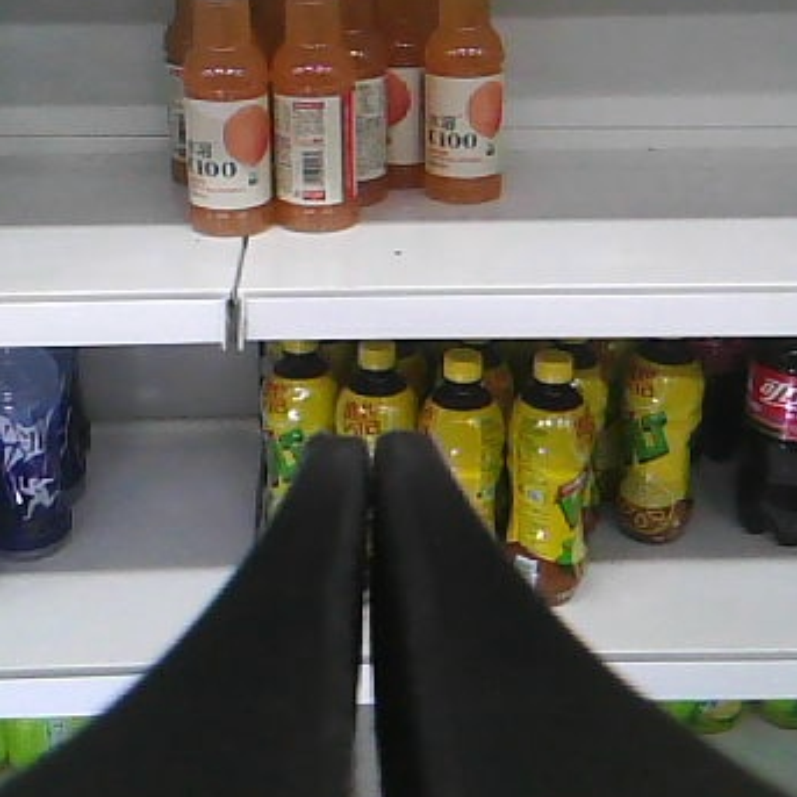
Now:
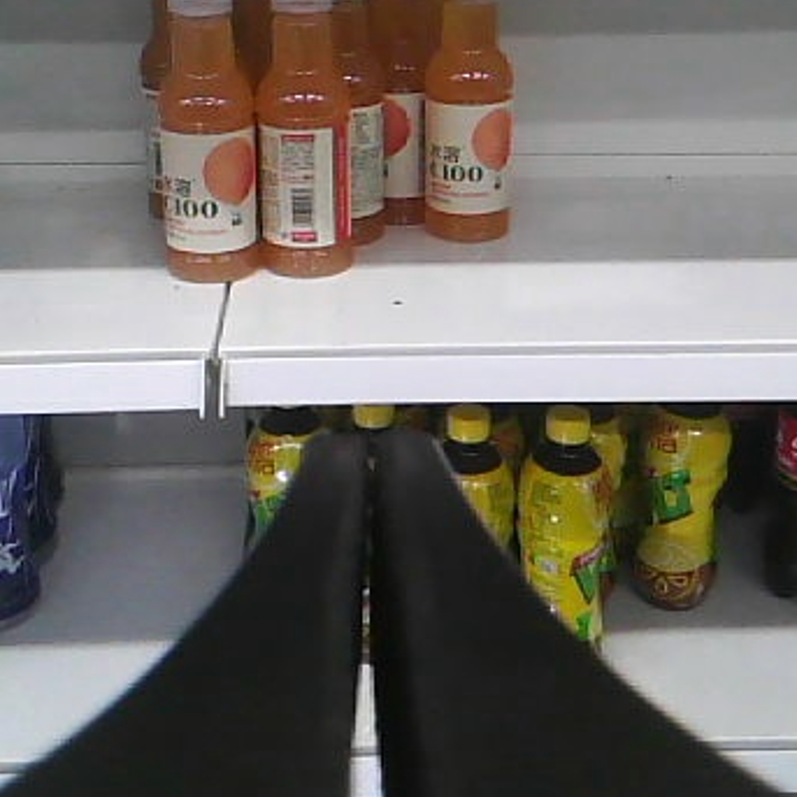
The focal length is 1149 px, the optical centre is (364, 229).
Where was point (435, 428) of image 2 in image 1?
[433, 372]
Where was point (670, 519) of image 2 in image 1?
[648, 458]
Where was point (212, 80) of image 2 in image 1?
[231, 52]
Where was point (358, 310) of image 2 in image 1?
[363, 259]
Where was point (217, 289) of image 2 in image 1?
[235, 242]
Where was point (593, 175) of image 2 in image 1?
[581, 147]
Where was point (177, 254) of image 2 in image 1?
[199, 211]
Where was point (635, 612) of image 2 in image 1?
[616, 544]
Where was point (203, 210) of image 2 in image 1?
[223, 170]
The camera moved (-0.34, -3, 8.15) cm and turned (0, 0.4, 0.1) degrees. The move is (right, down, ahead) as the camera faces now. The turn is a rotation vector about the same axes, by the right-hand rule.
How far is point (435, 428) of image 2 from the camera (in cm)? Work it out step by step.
Match in image 1: (433, 372)
Lens distortion: small
Without the rotation = (433, 372) rotated by (0, -0.4, -0.1) degrees = (425, 372)
Disparity in y = 372 − 428 = -56 px
Pixels from centre = 372 − 229 = 143 px
Depth = (focal length × move down − pixels from centre × move ahead) ÷ disparity = (1149 × (-3) − 143 × 8.15) ÷ (-56) = (-3447 − 1165.45) ÷ (-56) = -4612.45 ÷ (-56) = 82.4 cm
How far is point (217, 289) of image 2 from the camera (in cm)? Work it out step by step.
Match in image 1: (235, 242)
Lens distortion: small
Without the rotation = (235, 242) rotated by (0, -0.4, -0.1) degrees = (227, 242)
Disparity in y = 242 − 289 = -47 px
Pixels from centre = 242 − 229 = 13 px
Depth = (focal length × move down − pixels from centre × move ahead) ÷ disparity = (1149 × (-3) − 13 × 8.15) ÷ (-47) = (-3447 − 105.95) ÷ (-47) = -3552.95 ÷ (-47) = 75.6 cm
